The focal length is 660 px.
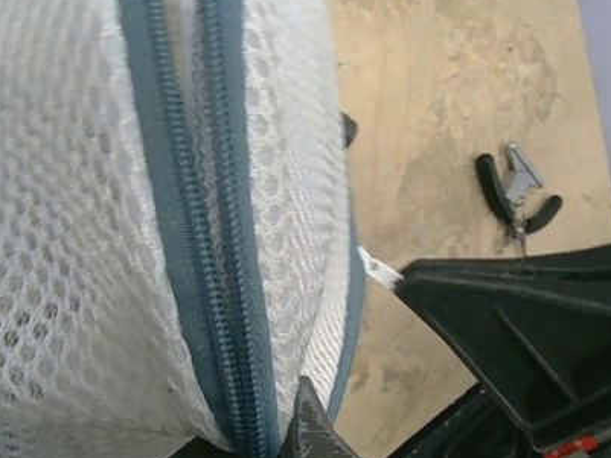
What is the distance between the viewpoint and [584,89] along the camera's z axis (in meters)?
0.62

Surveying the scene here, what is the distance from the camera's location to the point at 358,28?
0.42 m

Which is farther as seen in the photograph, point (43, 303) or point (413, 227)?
point (413, 227)

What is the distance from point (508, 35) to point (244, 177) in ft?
1.63

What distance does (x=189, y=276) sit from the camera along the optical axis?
0.324ft

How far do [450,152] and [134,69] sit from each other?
400 mm

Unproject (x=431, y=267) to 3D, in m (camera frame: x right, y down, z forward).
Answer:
(0.047, 0.015, 0.244)

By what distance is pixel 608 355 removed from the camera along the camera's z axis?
0.778 ft

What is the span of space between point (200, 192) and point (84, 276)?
2.6 cm

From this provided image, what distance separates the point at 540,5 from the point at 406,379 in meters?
0.36

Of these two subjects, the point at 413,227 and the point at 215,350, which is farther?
the point at 413,227

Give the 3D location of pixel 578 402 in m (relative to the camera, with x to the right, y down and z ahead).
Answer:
(0.103, 0.065, 0.240)

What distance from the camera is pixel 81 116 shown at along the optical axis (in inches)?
4.15

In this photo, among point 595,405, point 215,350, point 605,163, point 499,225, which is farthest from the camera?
point 605,163

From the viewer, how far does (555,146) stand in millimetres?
579

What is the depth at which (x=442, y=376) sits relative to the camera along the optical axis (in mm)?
452

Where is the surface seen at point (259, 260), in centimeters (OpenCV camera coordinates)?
(-0.7, 0.5, 10.1)

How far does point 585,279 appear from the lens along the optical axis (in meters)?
0.24

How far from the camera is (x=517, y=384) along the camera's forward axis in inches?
9.90

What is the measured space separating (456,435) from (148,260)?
39.2 cm

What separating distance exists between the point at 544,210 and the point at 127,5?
0.49m

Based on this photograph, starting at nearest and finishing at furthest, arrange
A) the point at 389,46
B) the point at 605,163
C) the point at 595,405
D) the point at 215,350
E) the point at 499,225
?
the point at 215,350, the point at 595,405, the point at 389,46, the point at 499,225, the point at 605,163

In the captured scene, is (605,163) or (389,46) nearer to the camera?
(389,46)
